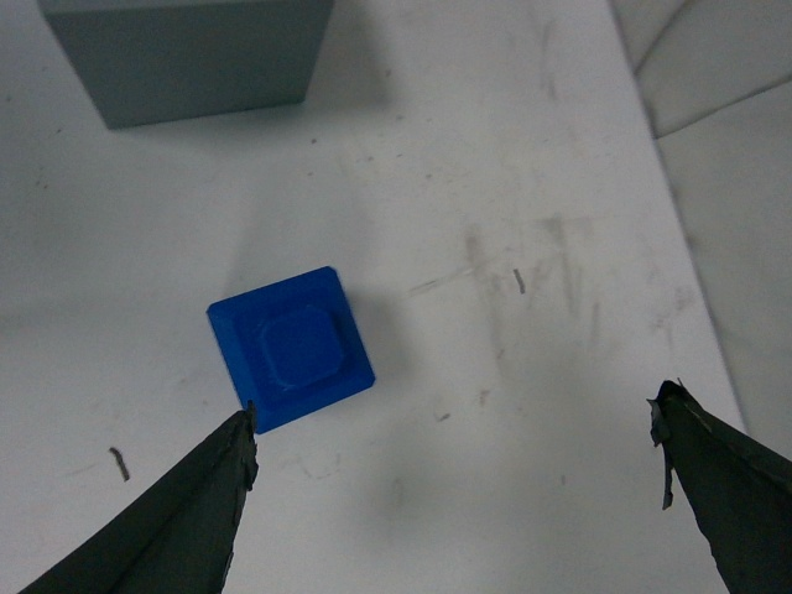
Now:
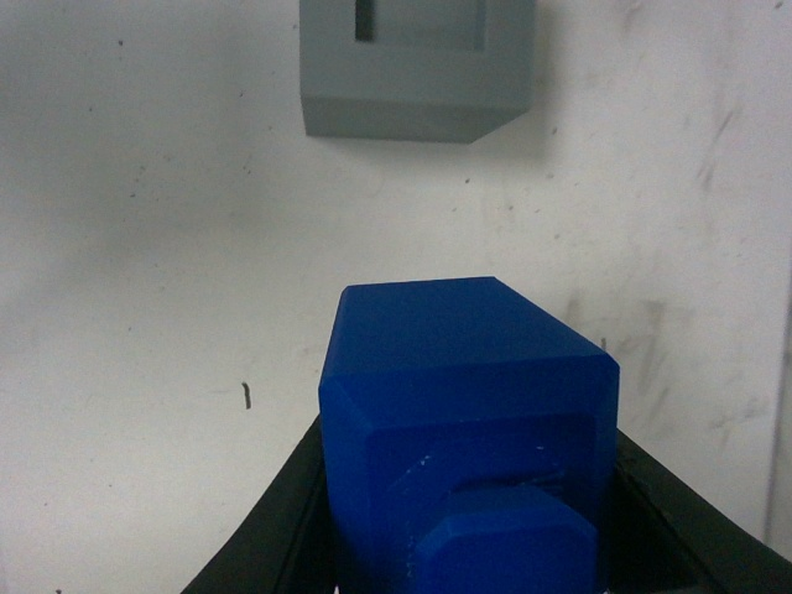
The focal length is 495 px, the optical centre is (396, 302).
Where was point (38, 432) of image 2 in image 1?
out of view
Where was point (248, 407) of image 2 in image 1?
[126, 479]
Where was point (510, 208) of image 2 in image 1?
[370, 159]
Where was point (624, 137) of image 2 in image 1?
[459, 65]
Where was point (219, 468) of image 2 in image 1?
hidden
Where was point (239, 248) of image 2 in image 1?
[60, 280]
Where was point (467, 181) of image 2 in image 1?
[313, 141]
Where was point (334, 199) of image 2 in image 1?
[166, 195]
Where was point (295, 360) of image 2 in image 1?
[174, 398]
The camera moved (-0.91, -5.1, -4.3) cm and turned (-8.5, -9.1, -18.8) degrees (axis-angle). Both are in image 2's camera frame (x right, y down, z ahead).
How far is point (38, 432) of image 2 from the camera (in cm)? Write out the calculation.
Same point in image 1: out of view, so can't triangulate
Estimated depth ≈ 25.5 cm
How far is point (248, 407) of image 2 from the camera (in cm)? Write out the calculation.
Same point in image 1: (126, 479)
Lens distortion: small
With the camera's turn undone = (126, 479) rotated by (8.5, 9.1, 18.8) degrees = (199, 318)
Shift in y = 318 − 407 = -89 px
Pixels from centre = 318 − 302 = 16 px
Depth = (focal length × move down − pixels from centre × move ahead) / shift = (495 × (-5.1) − 16 × (-4.3)) / (-89) = (-2524.5 − (-68.8)) / (-89) = -2455.7 / (-89) = 27.6 cm
